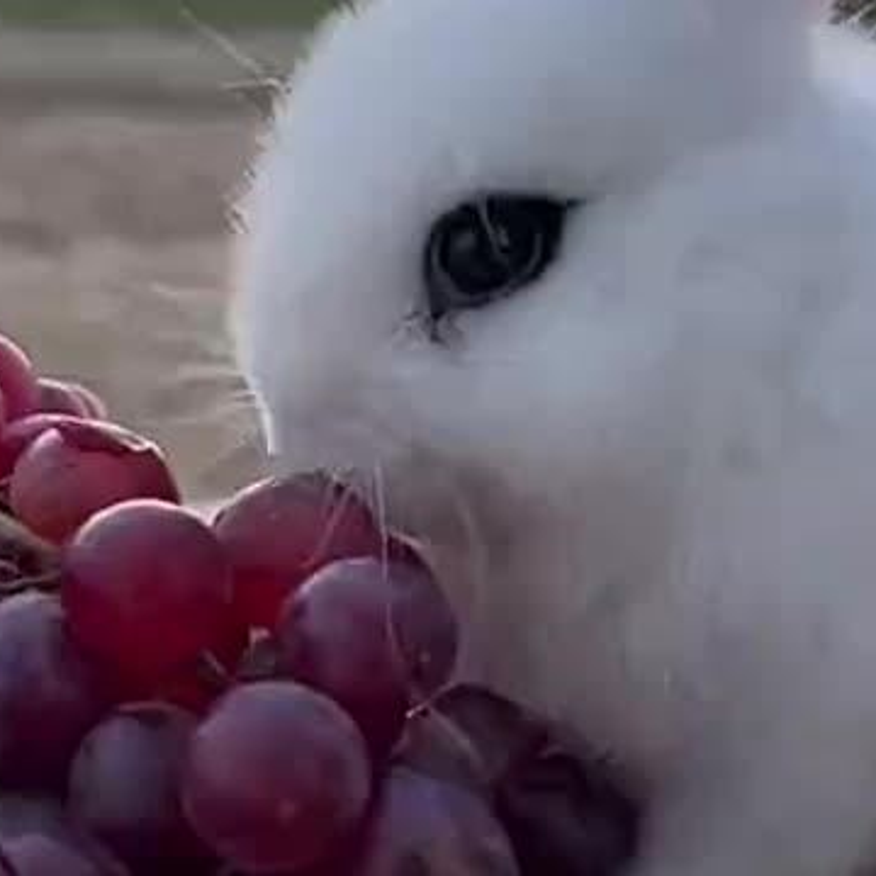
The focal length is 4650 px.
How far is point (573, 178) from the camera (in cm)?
55.4
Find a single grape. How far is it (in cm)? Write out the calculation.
Position in the image: (25, 694)
Edge pixels: (23, 594), (30, 789)
Size in the image = sqrt((30 - 23)^2 + (789 - 594)^2) = 195 px
Actual size ≈ 2.1 cm
Distance = focal length * actual size / size in the image = 4650 * 2.1 / 195 = 50.1 cm
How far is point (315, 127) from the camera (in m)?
0.569
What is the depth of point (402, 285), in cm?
55.9
